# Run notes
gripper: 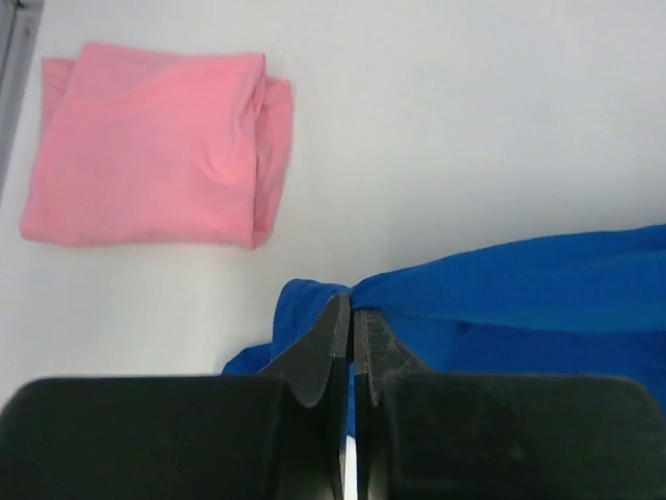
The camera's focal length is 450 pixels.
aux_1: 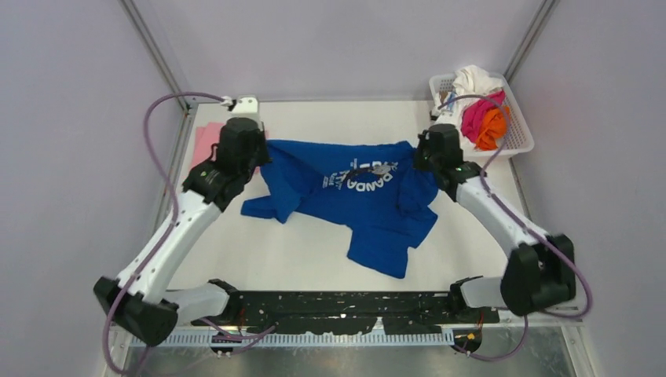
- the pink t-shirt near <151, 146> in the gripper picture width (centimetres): 24.1
